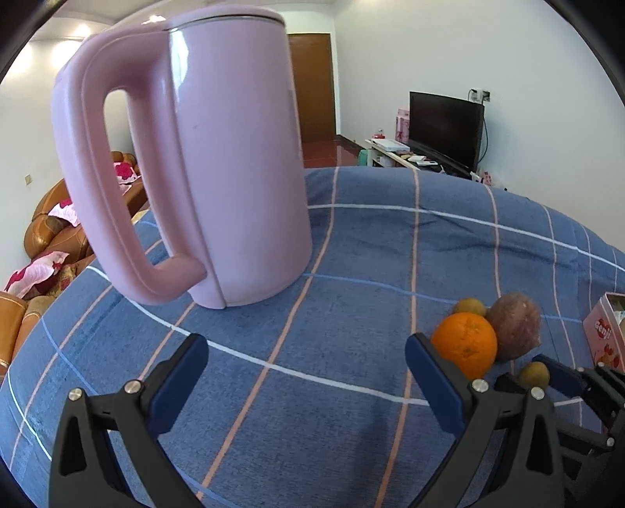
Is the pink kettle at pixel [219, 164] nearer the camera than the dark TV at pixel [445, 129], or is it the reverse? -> the pink kettle
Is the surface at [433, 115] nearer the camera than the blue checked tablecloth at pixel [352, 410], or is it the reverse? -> the blue checked tablecloth at pixel [352, 410]
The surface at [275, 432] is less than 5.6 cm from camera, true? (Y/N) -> N
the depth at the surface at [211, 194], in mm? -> ~129 mm
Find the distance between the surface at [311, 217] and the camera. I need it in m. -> ~0.260 m
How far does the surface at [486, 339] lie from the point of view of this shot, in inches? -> ~4.2 in
